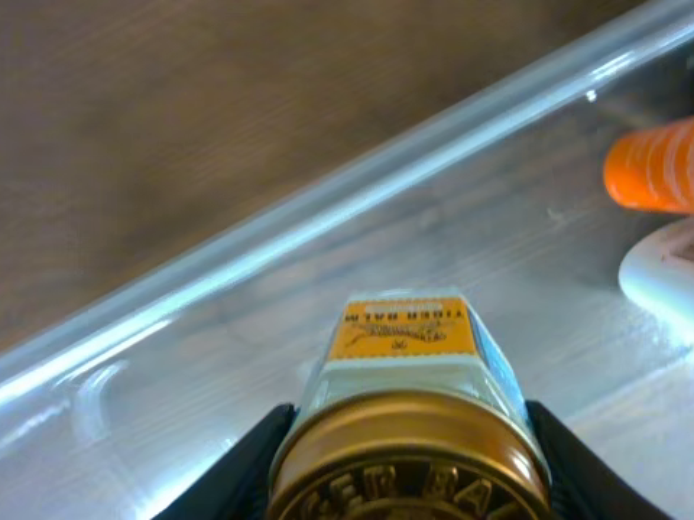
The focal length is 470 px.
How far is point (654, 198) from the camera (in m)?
0.146
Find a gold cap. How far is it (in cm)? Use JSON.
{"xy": [404, 454], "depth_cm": 5.7}
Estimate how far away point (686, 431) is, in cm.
19.6
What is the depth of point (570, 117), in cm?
17.1
